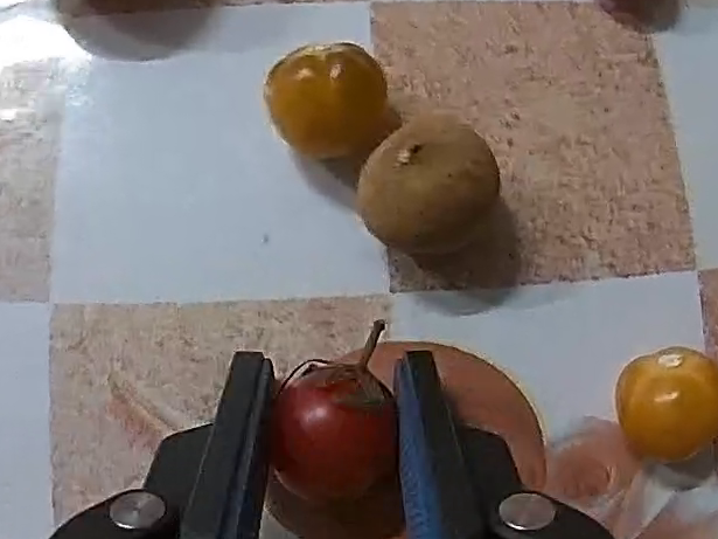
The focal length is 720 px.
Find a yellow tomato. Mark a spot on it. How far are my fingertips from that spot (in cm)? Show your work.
Where the fingertips would meet: at (333, 375), depth ≈ 13.1 cm
Yellow tomato: at (328, 99), depth ≈ 12.7 cm
Forward = object depth − fingertip depth = 12.7 − 13.1 = -0.4 cm
Right of the fingertips ≈ -0.1 cm
Down from the fingertips ≈ -5.0 cm
Distance = √(forward² + right² + down²) = √((-0.4)² + (-0.1)² + (-5.0)²) = 5.0 cm
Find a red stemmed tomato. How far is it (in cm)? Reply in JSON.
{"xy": [334, 433], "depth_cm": 10.5}
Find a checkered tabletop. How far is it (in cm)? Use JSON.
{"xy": [211, 208], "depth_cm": 13.8}
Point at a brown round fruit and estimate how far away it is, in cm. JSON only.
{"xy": [427, 185], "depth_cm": 11.8}
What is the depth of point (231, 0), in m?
0.152
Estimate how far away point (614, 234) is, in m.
0.139
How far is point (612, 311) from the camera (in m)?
0.134
